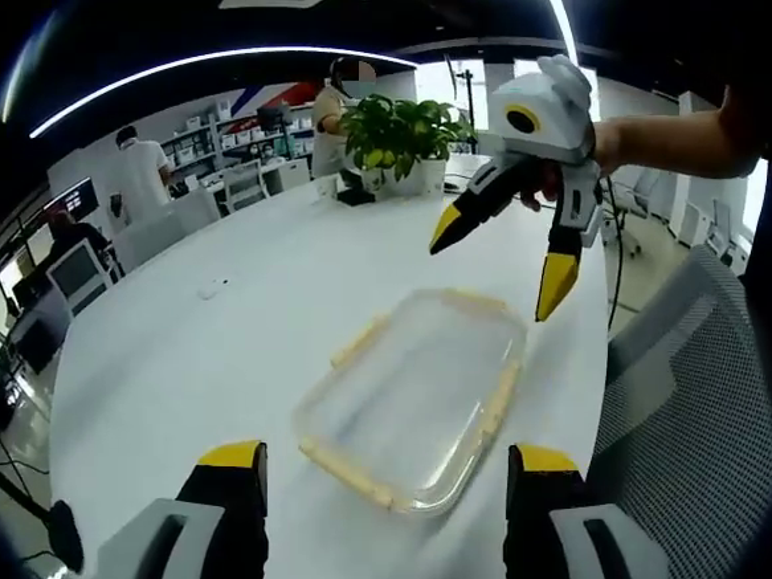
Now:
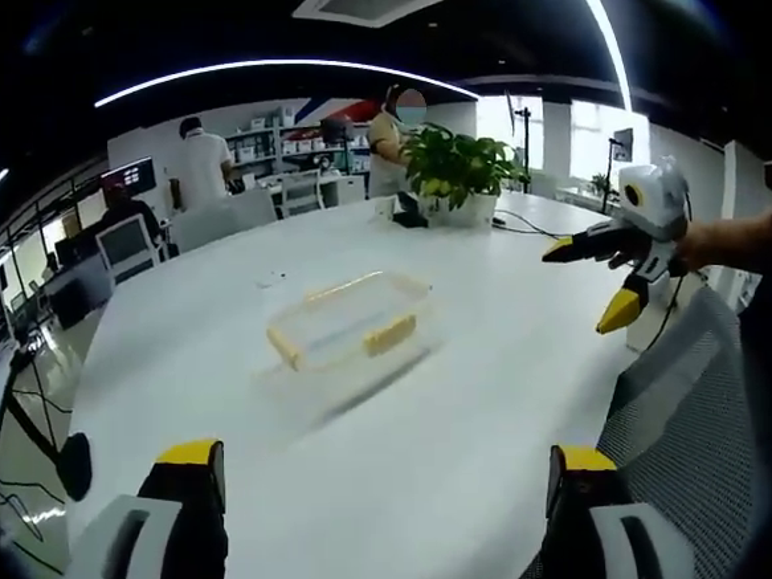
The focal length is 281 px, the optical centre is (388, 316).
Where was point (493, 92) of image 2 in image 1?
[432, 58]
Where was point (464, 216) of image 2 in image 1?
[412, 186]
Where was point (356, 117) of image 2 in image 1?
[293, 100]
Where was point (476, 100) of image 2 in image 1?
[414, 68]
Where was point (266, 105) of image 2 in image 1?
[201, 102]
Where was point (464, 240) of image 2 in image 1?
[414, 210]
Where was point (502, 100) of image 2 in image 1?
[442, 65]
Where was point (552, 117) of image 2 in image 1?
[495, 78]
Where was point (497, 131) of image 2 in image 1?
[439, 97]
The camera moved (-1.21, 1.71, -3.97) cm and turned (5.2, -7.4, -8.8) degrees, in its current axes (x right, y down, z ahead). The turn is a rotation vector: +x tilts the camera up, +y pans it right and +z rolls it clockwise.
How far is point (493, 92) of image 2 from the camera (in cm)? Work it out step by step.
Match in image 1: (432, 58)
Lens distortion: too large to triangulate
Depth by eye ≈ 438.6 cm
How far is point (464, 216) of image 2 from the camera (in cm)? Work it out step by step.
Match in image 1: (412, 186)
Lens distortion: too large to triangulate
Depth by eye ≈ 78.6 cm
